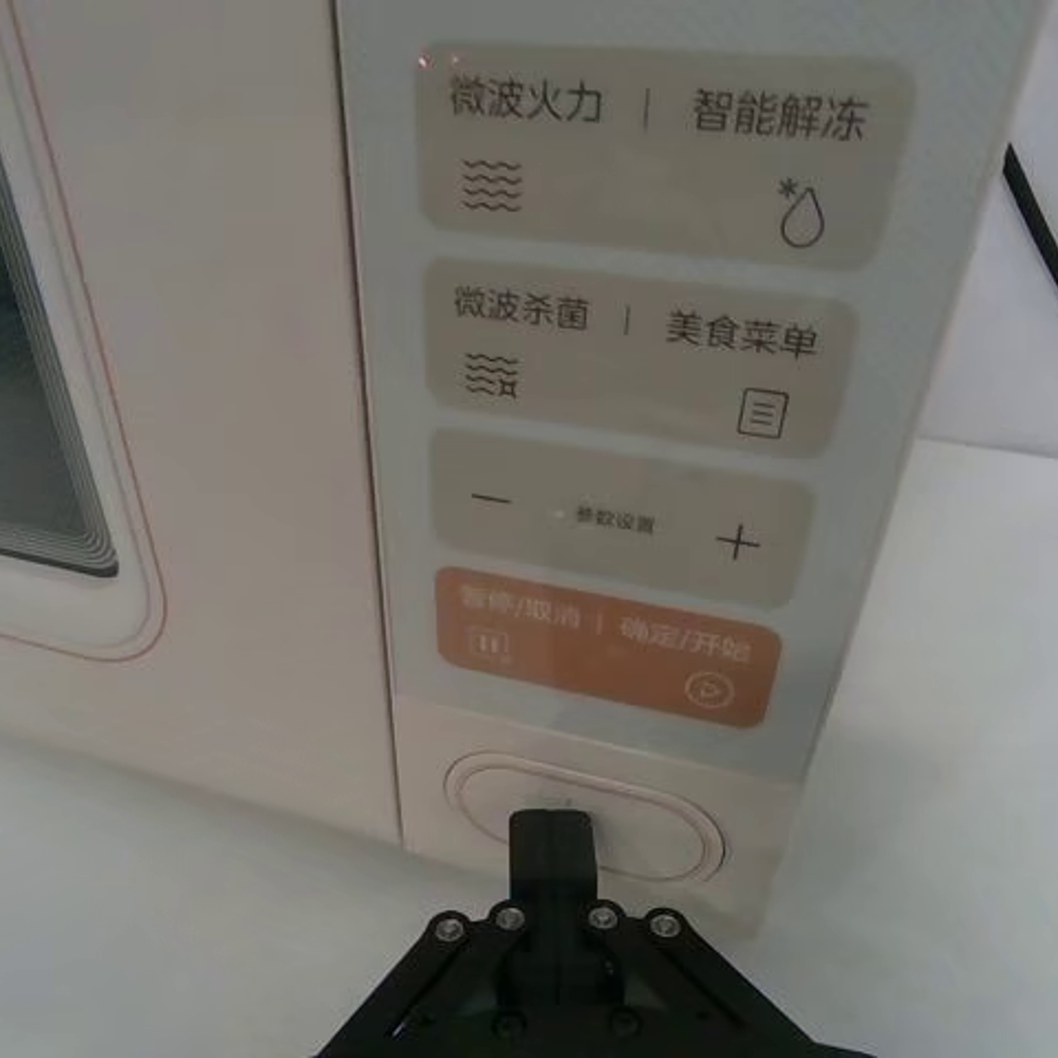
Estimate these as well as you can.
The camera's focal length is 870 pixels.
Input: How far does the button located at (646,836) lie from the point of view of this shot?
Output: 171 mm
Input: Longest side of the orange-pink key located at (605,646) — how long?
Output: 59 mm
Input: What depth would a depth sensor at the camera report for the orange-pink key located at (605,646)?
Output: 148 mm
